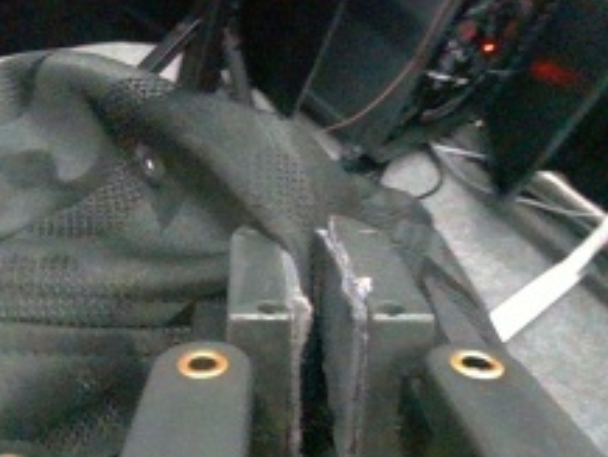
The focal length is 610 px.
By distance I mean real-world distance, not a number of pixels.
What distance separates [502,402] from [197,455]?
0.033 meters

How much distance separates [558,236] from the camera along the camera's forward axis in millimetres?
1939

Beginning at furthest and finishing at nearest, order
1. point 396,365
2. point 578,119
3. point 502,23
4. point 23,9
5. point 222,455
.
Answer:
point 502,23 > point 578,119 > point 23,9 > point 396,365 > point 222,455

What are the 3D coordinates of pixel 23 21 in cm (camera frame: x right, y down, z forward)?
(-60.0, -44.4, 125.5)

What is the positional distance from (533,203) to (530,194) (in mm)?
79

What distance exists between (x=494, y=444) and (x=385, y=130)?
5.333ft

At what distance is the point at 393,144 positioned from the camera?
5.815 feet

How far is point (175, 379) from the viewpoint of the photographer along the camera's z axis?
0.223 ft

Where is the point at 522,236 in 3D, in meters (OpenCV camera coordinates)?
(0.638, 0.026, 1.871)

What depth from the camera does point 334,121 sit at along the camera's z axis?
1671mm

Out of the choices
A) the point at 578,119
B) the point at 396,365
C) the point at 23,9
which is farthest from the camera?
the point at 578,119

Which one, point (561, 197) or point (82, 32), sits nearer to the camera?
point (82, 32)

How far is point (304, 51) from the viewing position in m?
1.479

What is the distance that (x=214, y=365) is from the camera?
0.240 ft

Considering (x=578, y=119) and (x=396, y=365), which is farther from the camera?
(x=578, y=119)

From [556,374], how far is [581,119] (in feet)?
1.982

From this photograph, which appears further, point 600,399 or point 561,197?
point 561,197

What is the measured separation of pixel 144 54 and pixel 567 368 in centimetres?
132.1

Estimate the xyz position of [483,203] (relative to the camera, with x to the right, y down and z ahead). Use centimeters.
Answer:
(54.2, -7.6, 193.3)

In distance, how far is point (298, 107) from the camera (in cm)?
171.0

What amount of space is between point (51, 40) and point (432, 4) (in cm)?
85.4

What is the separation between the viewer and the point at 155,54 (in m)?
1.465

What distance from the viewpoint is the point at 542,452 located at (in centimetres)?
6.0
